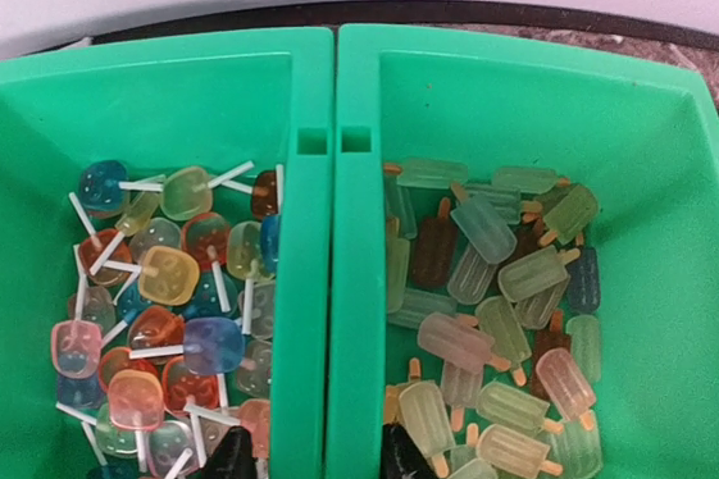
1. How far is the bin at pixel (x=627, y=126) displaced vertically from the end effector's aim, in the end effector frame? Answer in centimetres.
up 6.6 cm
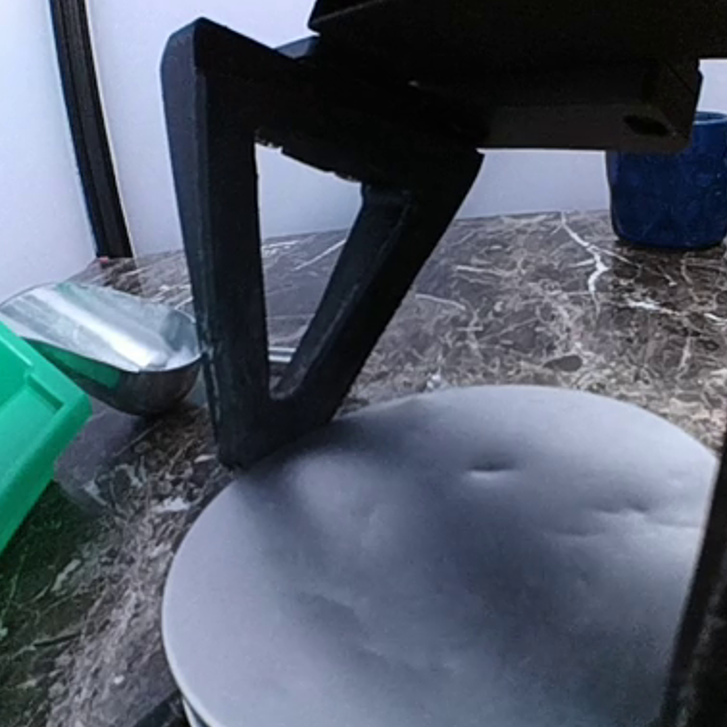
2. How far is the round silver lid at pixel (x=424, y=608) displaced vertically from the end effector's aim, in the end effector frame? Answer in centimetres.
up 3.1 cm
